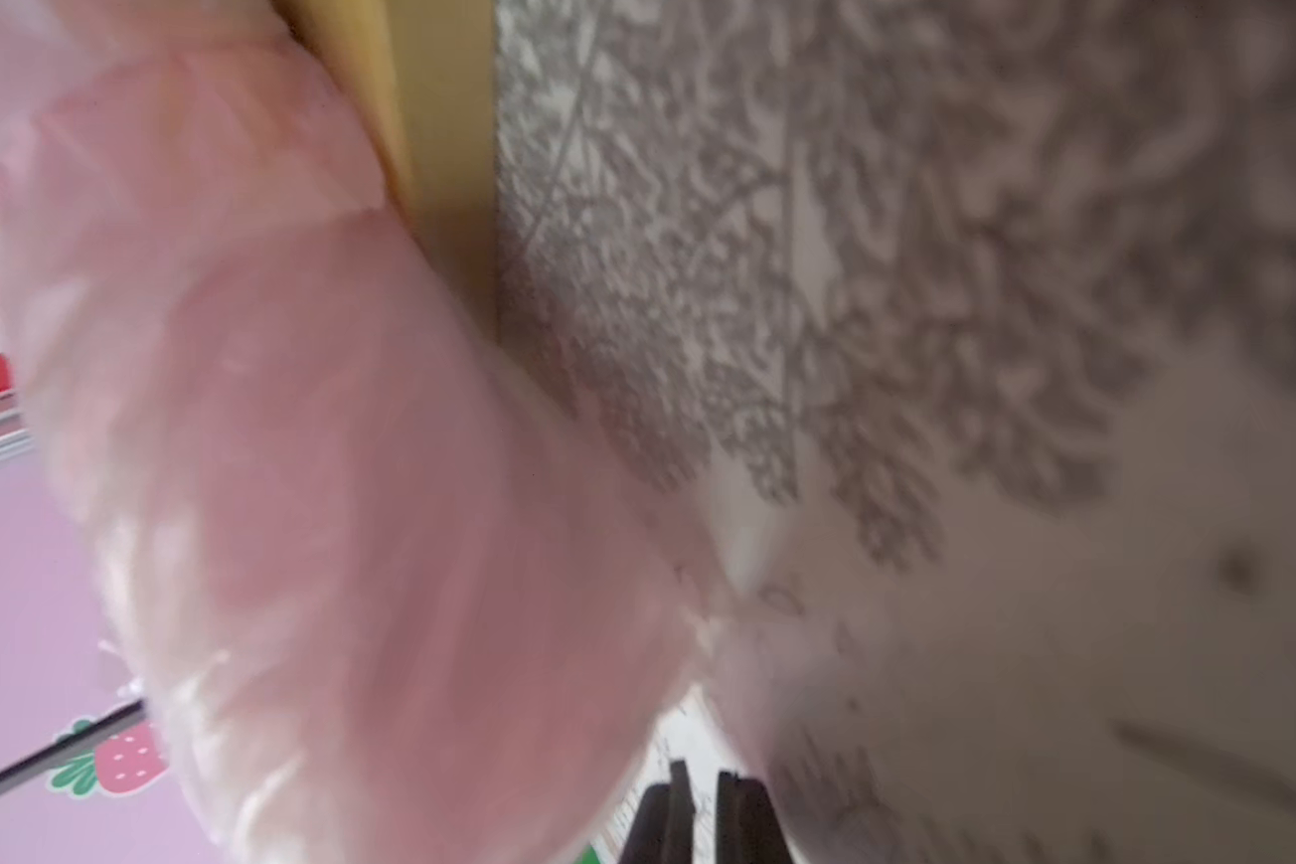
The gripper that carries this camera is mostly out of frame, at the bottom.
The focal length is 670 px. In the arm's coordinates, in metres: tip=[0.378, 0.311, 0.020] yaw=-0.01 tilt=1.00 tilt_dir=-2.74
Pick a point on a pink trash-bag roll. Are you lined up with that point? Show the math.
Pink trash-bag roll: pixel (156, 138)
Where the gripper would land, going straight down: (757, 779)
Offset right in the picture ≈ -0.071 m
Offset up in the picture ≈ 0.072 m
Picture right, in the arm's axes = (cos(yaw), sin(yaw)) = (cos(-0.01), sin(-0.01)) = (1.000, -0.010)
Picture up, in the arm's axes = (-sin(yaw), cos(yaw)) = (0.010, 1.000)
Move = offset right × picture right + offset up × picture up = -0.071 × (1.000, -0.010) + 0.072 × (0.010, 1.000) = (-0.070, 0.073) m
Target = tip + move = (0.378, 0.311) + (-0.070, 0.073) = (0.308, 0.384) m
Length of the move = √((-0.070)² + 0.073²) = 0.101 m
Lined up (within 0.02 m)? 0.101 ≥ 0.02, so no
